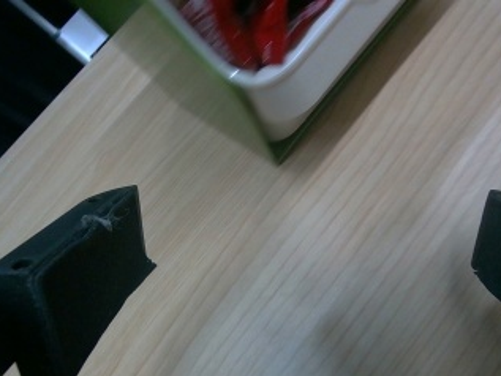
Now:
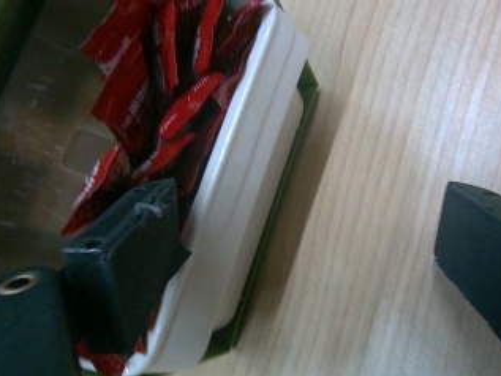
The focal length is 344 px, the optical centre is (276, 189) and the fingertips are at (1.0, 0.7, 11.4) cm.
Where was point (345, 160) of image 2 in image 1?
[452, 31]
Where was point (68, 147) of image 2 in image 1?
out of view
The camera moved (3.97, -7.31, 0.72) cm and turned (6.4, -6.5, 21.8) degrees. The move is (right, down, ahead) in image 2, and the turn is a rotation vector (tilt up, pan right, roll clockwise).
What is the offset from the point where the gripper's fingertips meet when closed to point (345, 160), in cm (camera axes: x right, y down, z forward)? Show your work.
Match in image 1: (452, 31)
Lens distortion: small
Corrected for the turn = (452, 31) rotated by (-6.4, 6.5, -21.8) degrees = (426, 7)
Parallax in y = 7 − 160 = -153 px
Pixels from centre = 7 − 189 = -182 px
Depth = (focal length × move down − pixels from centre × move ahead) / parallax = (344 × (-7.31) − (-182) × 0.72) / (-153) = (-2514.64 − (-131.04)) / (-153) = -2383.6 / (-153) = 15.6 cm
Right of the camera = (x − centre x) × depth / focal length = (345 − 276) × 15.6 / 344 = 3.1 cm
Down from the camera = (y − centre y) × depth / focal length = (160 − 189) × 15.6 / 344 = -1.3 cm
From the fingertips = (right, down, depth) − fingertips = (3.1, -1.3, 15.6) − (1.0, 0.7, 11.4) = (2.1, -2.0, 4.2) cm
Between the fingers? no
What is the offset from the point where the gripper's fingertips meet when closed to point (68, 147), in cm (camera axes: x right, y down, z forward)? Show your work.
Match in image 1: out of view, so can't triangulate
Depth ≈ 12.5 cm
Right of the camera = (x − centre x) × depth / focal length = (68 − 276) × 12.5 / 344 = -7.6 cm
Down from the camera = (y − centre y) × depth / focal length = (147 − 189) × 12.5 / 344 = -1.5 cm
From the fingertips = (right, down, depth) − fingertips = (-7.6, -1.5, 12.5) − (1.0, 0.7, 11.4) = (-8.6, -2.2, 1.1) cm
Between the fingers? no
